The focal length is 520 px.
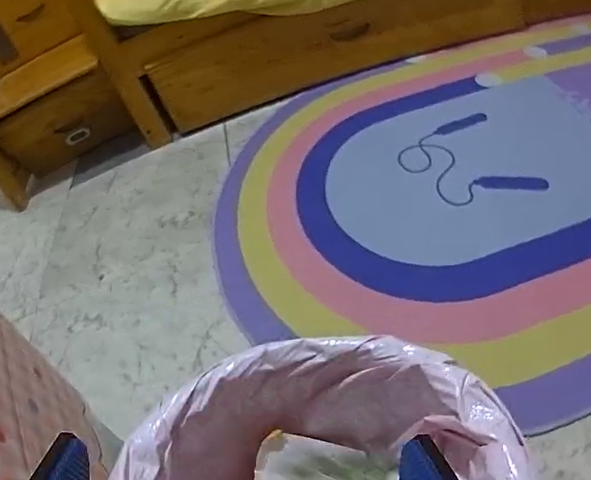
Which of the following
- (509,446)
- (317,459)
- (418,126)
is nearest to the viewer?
(509,446)

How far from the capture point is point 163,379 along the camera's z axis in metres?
0.727

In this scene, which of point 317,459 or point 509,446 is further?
point 317,459

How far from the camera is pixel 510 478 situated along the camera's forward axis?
0.240 meters

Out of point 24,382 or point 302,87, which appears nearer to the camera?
point 24,382

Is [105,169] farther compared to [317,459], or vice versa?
[105,169]

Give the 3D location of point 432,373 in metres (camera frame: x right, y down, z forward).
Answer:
(0.085, 0.079, 0.301)

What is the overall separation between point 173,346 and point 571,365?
568 millimetres

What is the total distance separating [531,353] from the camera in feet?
1.920

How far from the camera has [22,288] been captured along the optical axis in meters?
1.028

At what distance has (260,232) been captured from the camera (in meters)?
0.896

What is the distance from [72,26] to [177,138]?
528 millimetres

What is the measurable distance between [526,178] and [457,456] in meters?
0.622

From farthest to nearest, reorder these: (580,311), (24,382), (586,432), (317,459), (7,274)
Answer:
(7,274), (580,311), (586,432), (24,382), (317,459)

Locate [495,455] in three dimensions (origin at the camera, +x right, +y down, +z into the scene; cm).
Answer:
(11.4, 11.4, 25.4)

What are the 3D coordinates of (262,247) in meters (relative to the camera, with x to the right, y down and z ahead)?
(-0.055, 0.013, 0.868)

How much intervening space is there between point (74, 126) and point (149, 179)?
34.9 centimetres

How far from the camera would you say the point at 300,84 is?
121.4 cm

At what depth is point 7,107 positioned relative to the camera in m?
1.144

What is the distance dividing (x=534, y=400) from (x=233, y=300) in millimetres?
468

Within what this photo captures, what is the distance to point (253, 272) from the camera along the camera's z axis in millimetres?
833

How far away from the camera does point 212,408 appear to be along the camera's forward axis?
35.3 cm

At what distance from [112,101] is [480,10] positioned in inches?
37.97
